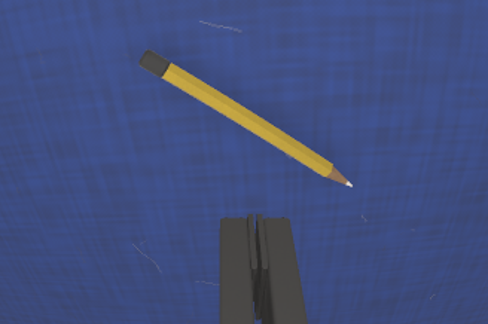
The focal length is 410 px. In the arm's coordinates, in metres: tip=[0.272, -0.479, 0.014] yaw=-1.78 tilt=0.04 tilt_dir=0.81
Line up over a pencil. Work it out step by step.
Pencil: at (238, 115)
Going straight down, the gripper lands at: (247, 131)
Gap right in the image ≈ -0.004 m
Gap up in the image ≈ 0.011 m
Image right, in the arm's axes = (cos(yaw), sin(yaw)) = (cos(-1.78), sin(-1.78)) = (-0.208, -0.978)
Image up, in the arm's axes = (-sin(yaw), cos(yaw)) = (0.978, -0.208)
Move = gap right * image right + gap up * image up = -0.004 * (-0.208, -0.978) + 0.011 * (0.978, -0.208) = (0.012, 0.002) m
New position = tip + move = (0.272, -0.479) + (0.012, 0.002) = (0.284, -0.477) m
Distance to move = sqrt(0.012^2 + 0.002^2) = 0.012 m
Lined up to begin with (within 0.02 m)? 0.012 < 0.02, so yes
